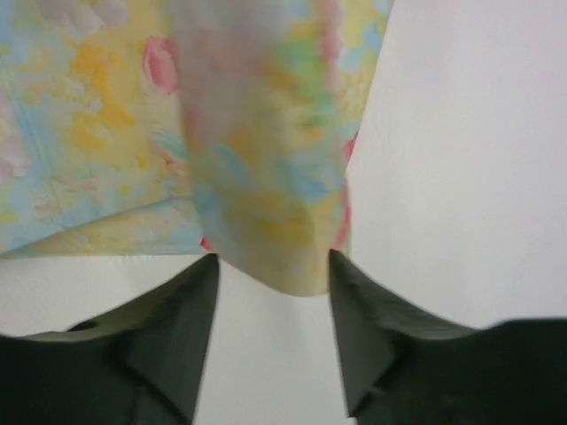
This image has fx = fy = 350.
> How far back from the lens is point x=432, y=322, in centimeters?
7.6 cm
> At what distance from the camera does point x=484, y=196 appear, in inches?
10.8 in
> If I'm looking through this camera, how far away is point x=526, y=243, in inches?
12.0 in
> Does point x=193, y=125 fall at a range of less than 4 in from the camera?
no
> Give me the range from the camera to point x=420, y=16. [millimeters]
215 mm
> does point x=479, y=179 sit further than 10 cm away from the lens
yes
